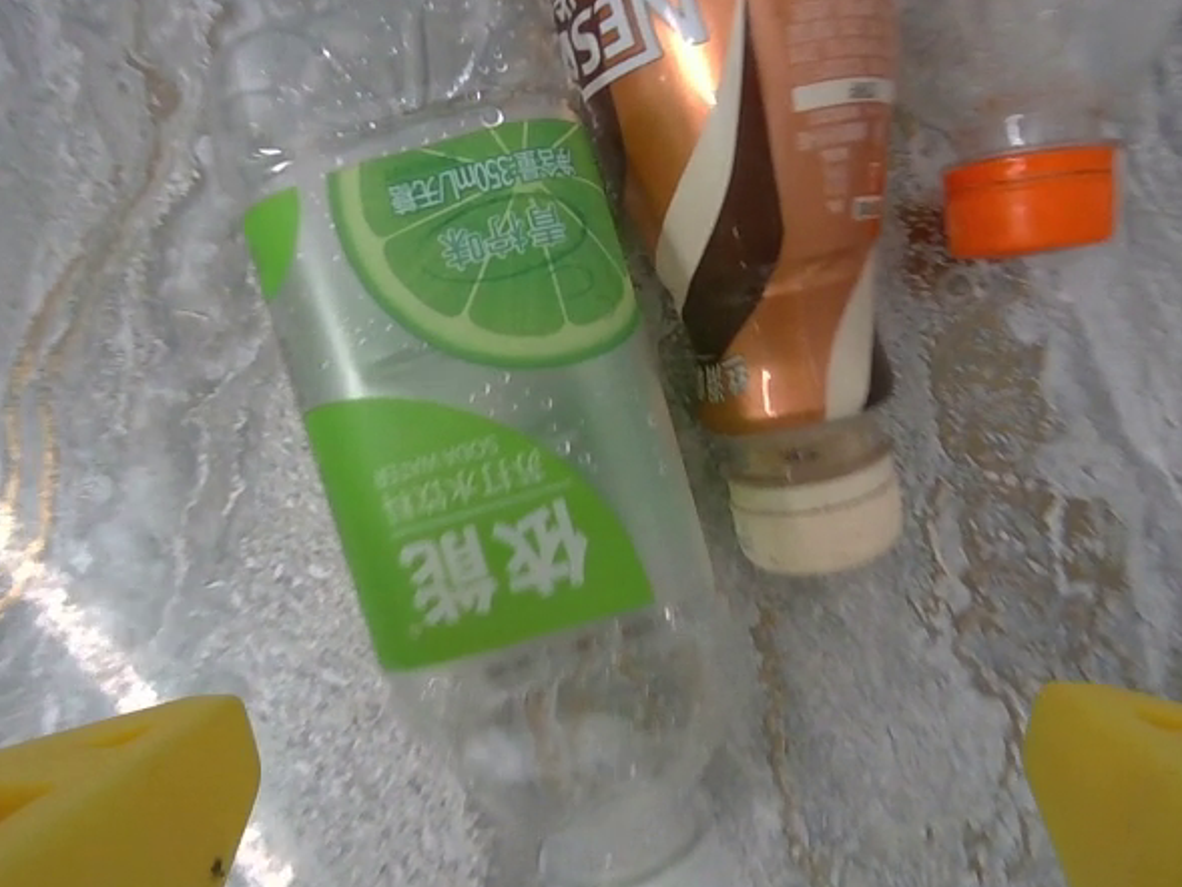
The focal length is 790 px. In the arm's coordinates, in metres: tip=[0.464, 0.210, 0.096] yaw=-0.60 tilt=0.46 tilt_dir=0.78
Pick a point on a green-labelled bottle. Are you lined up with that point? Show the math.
Green-labelled bottle: at (492, 550)
Where the gripper would land: (626, 670)
Offset right in the picture ~ -0.019 m
Offset up in the picture ~ 0.019 m
Picture right, in the arm's axes = (cos(yaw), sin(yaw)) = (cos(-0.60), sin(-0.60)) = (0.825, -0.565)
Picture up, in the arm's axes = (-sin(yaw), cos(yaw)) = (0.565, 0.825)
Move = offset right * picture right + offset up * picture up = -0.019 * (0.825, -0.565) + 0.019 * (0.565, 0.825) = (-0.005, 0.026) m
Goal = tip + move = (0.464, 0.210) + (-0.005, 0.026) = (0.459, 0.236) m
Distance to move = sqrt((-0.005)**2 + 0.026**2) = 0.026 m
Lined up (within 0.02 m)? 0.026 >= 0.02, so no
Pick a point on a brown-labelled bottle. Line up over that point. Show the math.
Brown-labelled bottle: at (761, 209)
Where the gripper would land: (626, 670)
Offset right in the picture ~ 0.022 m
Offset up in the picture ~ 0.070 m
Picture right, in the arm's axes = (cos(yaw), sin(yaw)) = (cos(-0.60), sin(-0.60)) = (0.825, -0.565)
Picture up, in the arm's axes = (-sin(yaw), cos(yaw)) = (0.565, 0.825)
Move = offset right * picture right + offset up * picture up = 0.022 * (0.825, -0.565) + 0.070 * (0.565, 0.825) = (0.058, 0.045) m
Goal = tip + move = (0.464, 0.210) + (0.058, 0.045) = (0.522, 0.255) m
Distance to move = sqrt(0.058**2 + 0.045**2) = 0.073 m
Lined up before the move (within 0.02 m)? 0.073 >= 0.02, so no
